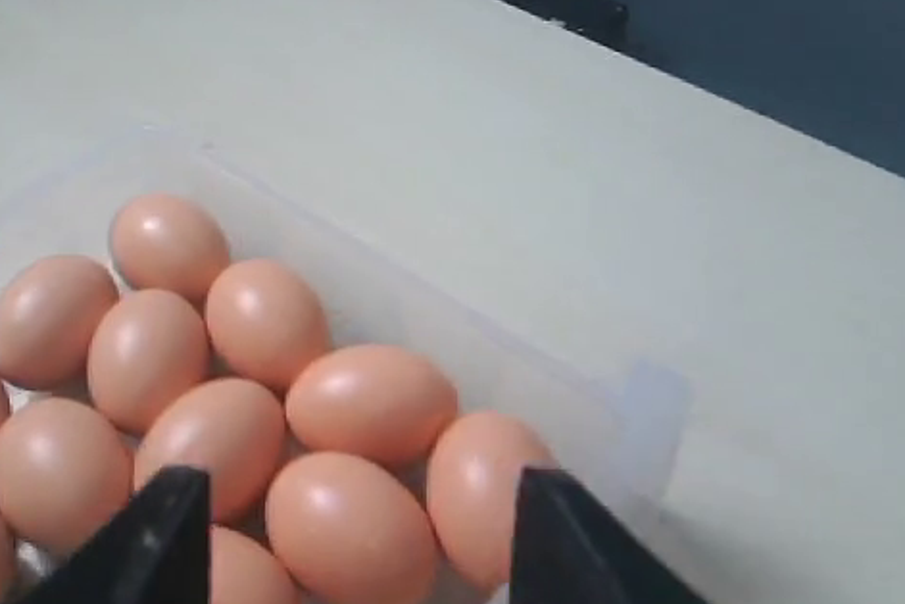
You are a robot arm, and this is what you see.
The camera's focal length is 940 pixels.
Width-wise, the brown oval egg seen at (x=350, y=533) comes in at 2.2 inches.
